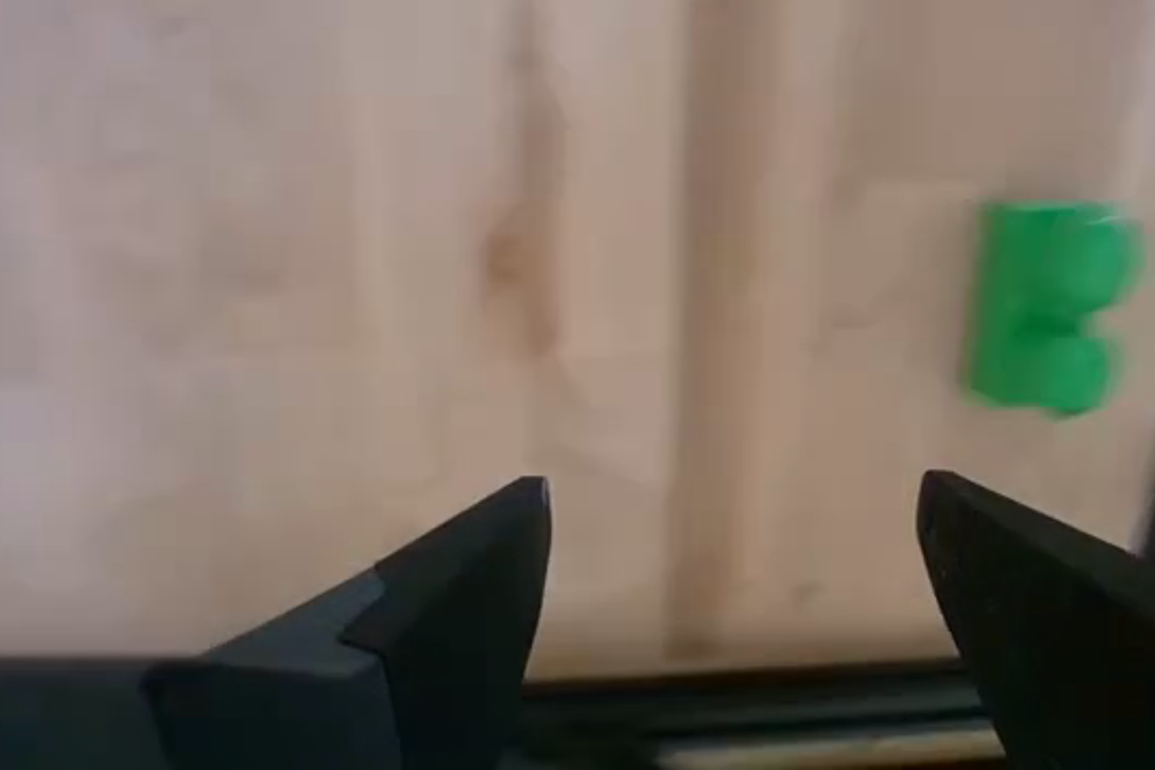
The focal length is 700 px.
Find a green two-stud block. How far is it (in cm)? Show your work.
Location: (1060, 247)
Edge pixels: (1044, 408), (1066, 203)
Span in the image = √((1066 - 1044)² + (408 - 203)²) = 206 px
True span ≈ 6.5 cm
Distance = focal length × true span / span in the image = 700 × 6.5 / 206 = 22.1 cm
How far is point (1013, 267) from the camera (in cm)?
22.4
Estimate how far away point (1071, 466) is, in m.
0.265
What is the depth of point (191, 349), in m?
0.210
